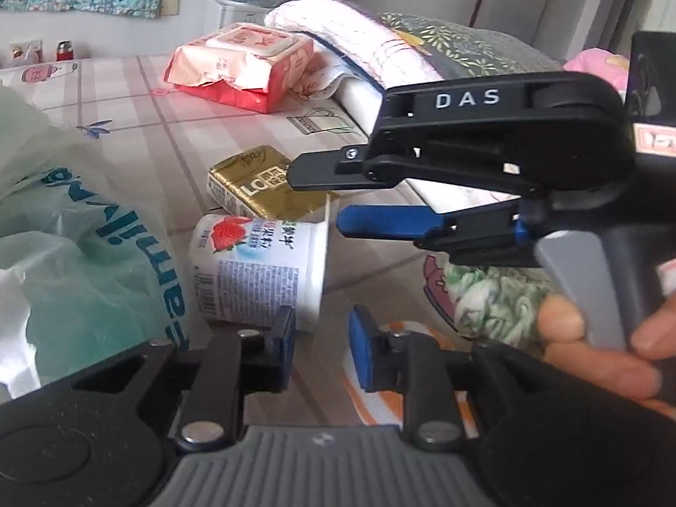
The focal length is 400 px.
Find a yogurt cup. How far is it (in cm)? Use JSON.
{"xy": [251, 266], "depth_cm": 17.7}
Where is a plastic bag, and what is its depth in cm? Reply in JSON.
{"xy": [6, 208], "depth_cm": 11.0}
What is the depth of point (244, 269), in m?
0.177
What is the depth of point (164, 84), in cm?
41.5
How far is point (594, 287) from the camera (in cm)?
11.9
